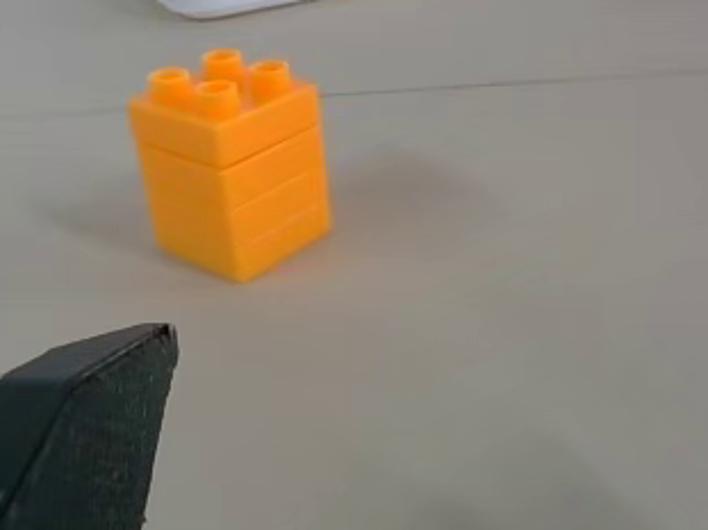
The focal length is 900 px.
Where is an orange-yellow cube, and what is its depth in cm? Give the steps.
Pixel: (226, 142)
Edge pixels: (212, 54), (259, 272)
Apparent size = √((259 − 212)² + (272 − 54)²) = 223 px
True size ≈ 5.1 cm
Depth = focal length × true size ÷ apparent size = 900 × 5.1 ÷ 223 = 20.6 cm
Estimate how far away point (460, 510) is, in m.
0.138
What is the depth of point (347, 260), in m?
0.210
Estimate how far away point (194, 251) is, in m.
0.212
